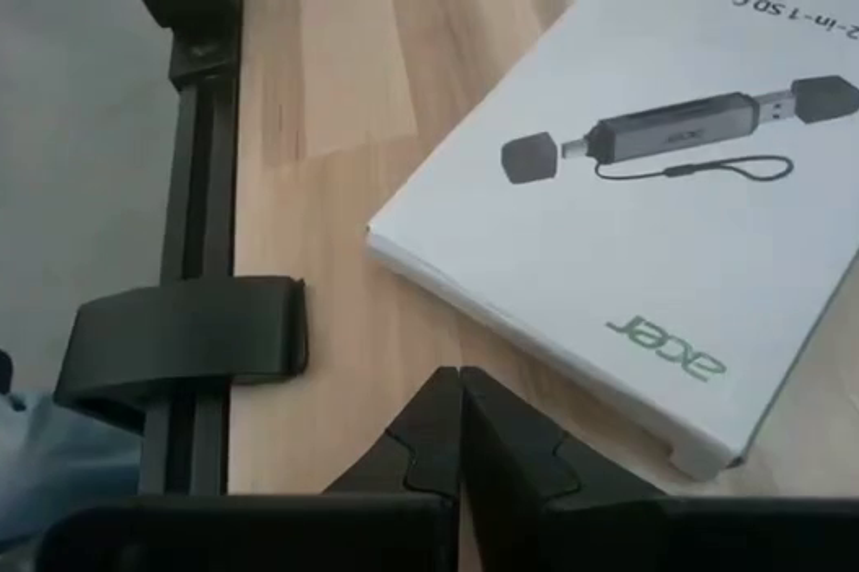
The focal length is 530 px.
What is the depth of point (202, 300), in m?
0.127
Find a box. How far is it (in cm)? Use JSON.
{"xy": [644, 253], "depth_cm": 10.4}
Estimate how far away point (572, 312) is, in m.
0.101
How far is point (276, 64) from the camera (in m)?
0.174
